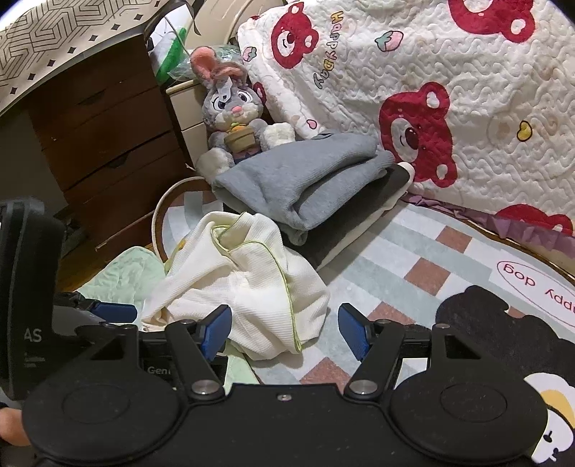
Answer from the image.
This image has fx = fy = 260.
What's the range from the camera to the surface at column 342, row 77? I'd say 599mm.
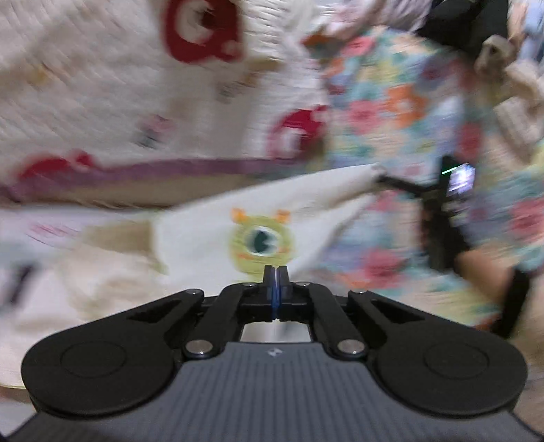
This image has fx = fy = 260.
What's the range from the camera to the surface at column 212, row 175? I'd say 678mm.
